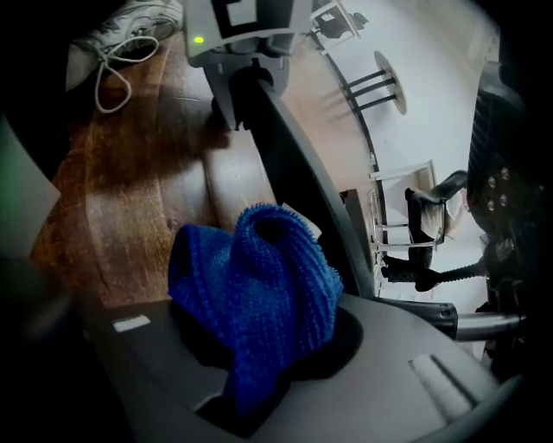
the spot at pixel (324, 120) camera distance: 519 millimetres
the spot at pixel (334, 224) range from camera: 91 millimetres
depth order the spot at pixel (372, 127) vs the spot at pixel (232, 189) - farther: the spot at pixel (372, 127)
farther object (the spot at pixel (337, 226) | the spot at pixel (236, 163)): the spot at pixel (236, 163)
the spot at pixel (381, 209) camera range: 1935 millimetres
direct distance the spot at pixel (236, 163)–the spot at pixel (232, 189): 46 millimetres
